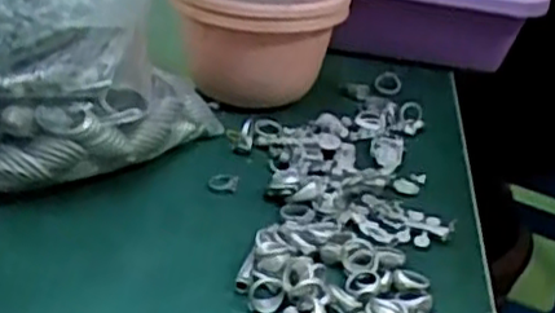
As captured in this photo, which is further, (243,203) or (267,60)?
(267,60)

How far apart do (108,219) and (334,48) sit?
324 millimetres

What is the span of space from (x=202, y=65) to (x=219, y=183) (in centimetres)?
14.9

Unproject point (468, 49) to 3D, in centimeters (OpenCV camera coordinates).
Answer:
(17.0, -9.5, 72.9)

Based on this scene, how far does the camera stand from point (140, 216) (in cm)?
53.3

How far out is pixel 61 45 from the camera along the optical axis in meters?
0.507

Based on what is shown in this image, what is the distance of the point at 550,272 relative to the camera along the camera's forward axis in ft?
4.885

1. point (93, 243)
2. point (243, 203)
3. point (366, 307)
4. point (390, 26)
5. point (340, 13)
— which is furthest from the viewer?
point (390, 26)

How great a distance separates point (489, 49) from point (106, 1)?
14.40 inches

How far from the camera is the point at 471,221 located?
0.558 metres

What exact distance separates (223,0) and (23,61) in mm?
165

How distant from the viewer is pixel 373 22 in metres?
0.735

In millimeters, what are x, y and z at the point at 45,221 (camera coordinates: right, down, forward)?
(-150, 42, 526)

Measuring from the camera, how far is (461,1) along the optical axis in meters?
0.683

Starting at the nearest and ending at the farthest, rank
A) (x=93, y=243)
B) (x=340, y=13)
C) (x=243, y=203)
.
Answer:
(x=93, y=243)
(x=243, y=203)
(x=340, y=13)

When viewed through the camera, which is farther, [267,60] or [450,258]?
[267,60]

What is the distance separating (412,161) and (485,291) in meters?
0.144

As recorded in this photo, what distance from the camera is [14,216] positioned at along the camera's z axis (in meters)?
0.532

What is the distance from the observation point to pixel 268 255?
1.582ft

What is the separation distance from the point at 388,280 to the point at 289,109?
21.8 centimetres

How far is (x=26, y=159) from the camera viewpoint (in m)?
0.515

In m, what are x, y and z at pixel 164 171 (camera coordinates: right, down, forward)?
(-0.082, 0.011, 0.591)

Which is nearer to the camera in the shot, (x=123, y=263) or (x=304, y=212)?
(x=123, y=263)
